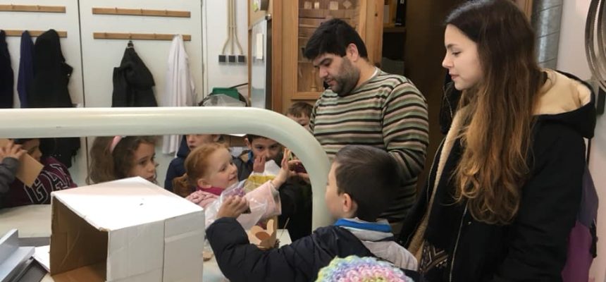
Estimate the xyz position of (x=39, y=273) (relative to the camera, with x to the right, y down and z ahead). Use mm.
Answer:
(-551, 278, 1020)

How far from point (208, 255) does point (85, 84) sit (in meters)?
3.49

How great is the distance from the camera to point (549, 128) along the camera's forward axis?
1.04 m

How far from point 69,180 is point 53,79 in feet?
6.69

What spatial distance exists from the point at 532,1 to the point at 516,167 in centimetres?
151

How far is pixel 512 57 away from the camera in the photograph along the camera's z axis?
109 cm

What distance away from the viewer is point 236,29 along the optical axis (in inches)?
168

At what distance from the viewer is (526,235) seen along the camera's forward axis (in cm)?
106

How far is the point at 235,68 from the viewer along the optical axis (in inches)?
170

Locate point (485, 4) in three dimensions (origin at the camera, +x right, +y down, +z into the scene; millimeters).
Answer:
(415, -310, 1109)

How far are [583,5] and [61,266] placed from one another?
2.07m

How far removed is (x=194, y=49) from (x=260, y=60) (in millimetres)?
1227

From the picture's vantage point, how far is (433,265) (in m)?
1.31

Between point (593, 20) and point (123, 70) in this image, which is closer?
point (593, 20)

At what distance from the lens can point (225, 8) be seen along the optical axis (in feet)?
13.9

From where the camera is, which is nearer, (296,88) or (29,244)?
(29,244)

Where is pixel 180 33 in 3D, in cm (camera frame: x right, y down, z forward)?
(-108, -94, 427)

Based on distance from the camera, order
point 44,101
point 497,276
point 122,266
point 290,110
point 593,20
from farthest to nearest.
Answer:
point 44,101, point 290,110, point 593,20, point 497,276, point 122,266

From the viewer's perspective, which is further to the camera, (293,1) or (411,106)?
(293,1)

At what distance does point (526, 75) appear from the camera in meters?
1.09

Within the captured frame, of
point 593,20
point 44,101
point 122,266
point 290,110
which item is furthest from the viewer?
point 44,101

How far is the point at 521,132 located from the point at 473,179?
15 cm

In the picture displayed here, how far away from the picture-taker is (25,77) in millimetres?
3912
